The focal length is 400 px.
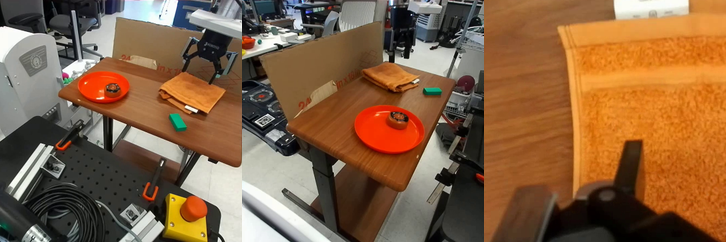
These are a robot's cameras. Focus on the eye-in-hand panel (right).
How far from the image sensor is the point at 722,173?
0.23 metres

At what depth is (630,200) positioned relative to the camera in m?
0.11

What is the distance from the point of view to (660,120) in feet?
0.73

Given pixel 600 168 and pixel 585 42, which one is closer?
pixel 585 42

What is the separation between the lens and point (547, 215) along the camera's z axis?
110 millimetres

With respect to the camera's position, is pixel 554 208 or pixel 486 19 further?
pixel 486 19

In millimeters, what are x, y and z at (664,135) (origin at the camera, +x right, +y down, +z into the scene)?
(33, 8, 224)

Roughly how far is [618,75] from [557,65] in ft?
0.12

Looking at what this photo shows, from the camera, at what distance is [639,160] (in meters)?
0.14

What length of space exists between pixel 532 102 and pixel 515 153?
32 mm

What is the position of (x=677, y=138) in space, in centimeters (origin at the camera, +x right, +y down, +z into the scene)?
(4.1, 1.0, 22.4)

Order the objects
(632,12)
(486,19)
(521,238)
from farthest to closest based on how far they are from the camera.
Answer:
(486,19) → (632,12) → (521,238)

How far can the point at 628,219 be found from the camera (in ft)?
0.34

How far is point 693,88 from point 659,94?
0.02m

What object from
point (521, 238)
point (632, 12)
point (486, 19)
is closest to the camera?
point (521, 238)

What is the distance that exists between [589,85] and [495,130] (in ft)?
0.21

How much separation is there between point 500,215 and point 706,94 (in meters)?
0.14

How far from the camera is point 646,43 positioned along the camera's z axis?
8.35 inches

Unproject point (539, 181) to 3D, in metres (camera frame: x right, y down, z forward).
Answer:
(-0.037, 0.036, 0.250)

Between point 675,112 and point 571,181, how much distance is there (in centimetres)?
7.6

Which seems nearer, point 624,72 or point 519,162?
point 624,72

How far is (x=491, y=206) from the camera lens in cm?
25.7

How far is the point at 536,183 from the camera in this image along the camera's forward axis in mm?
255
